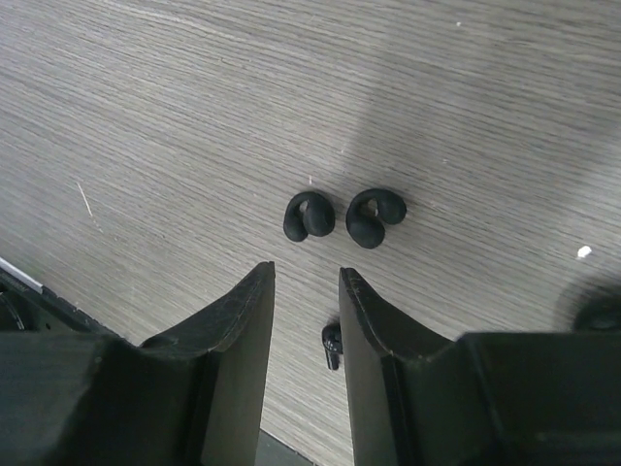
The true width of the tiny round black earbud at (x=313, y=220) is 2.4 centimeters.
